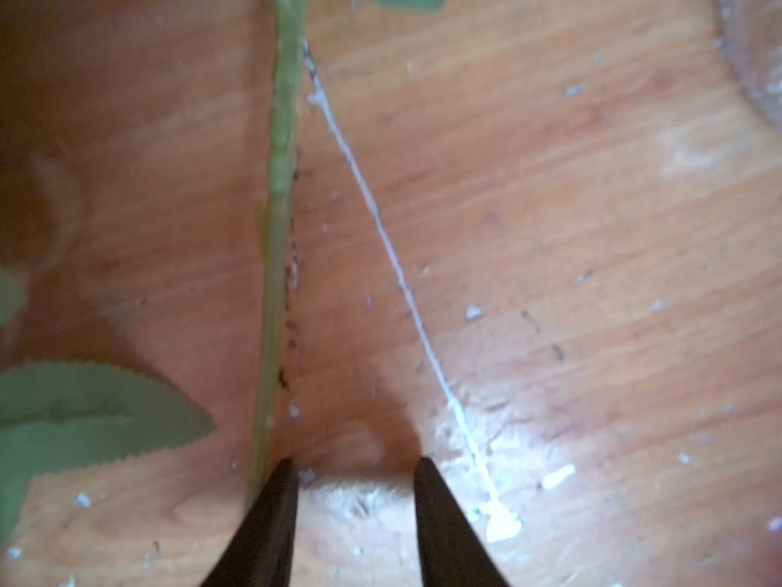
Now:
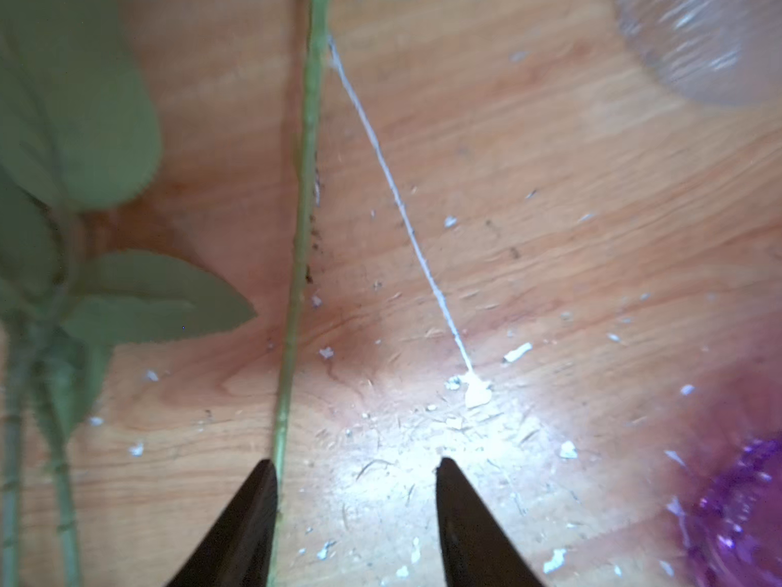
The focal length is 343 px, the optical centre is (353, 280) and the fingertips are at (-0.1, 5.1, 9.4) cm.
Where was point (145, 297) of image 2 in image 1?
[60, 418]
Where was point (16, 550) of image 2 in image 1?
out of view
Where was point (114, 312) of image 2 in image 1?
[16, 443]
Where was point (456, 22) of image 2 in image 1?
[489, 42]
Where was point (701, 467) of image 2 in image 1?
out of view
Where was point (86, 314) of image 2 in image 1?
out of view
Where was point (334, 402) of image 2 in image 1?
[317, 534]
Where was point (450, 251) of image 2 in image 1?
[472, 350]
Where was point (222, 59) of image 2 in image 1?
[163, 94]
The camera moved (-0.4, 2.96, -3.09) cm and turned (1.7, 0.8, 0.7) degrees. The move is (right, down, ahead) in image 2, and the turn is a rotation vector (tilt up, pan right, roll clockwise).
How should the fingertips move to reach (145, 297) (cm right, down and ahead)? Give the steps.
Same point in image 1: (60, 418)
Lens distortion: small
With the camera's turn undone = (60, 418) rotated by (-1.7, -0.8, -0.7) degrees = (50, 435)
Disparity in y = 435 - 297 = 138 px
Pixels from centre = 435 - 280 = 155 px
Depth = (focal length · move down - pixels from centre · move ahead) / disparity = (343 · 2.96 - 155 · (-3.09)) / 138 = (1015.28 - (-478.95)) / 138 = 1494.23 / 138 = 10.8 cm
Right of the camera = (x - centre x) · depth / focal length = (145 - 353) · 10.8 / 343 = -6.5 cm
Down from the camera = (y - centre y) · depth / focal length = (297 - 280) · 10.8 / 343 = 0.5 cm
From the fingertips = (right, down, depth) - fingertips = (-6.5, 0.5, 10.8) - (-0.1, 5.1, 9.4) = (-6.4, -4.6, 1.4) cm
Between the fingers? no
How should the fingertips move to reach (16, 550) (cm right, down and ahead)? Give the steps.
Same point in image 1: out of view, so can't triangulate
Estimated depth ≈ 13.1 cm
Right of the camera ≈ -12.9 cm
Down from the camera ≈ 9.6 cm
From the fingertips = (right, down, depth) - fingertips = (-12.9, 9.6, 13.1) - (-0.1, 5.1, 9.4) = (-12.8, 4.5, 3.7) cm
Between the fingers? no
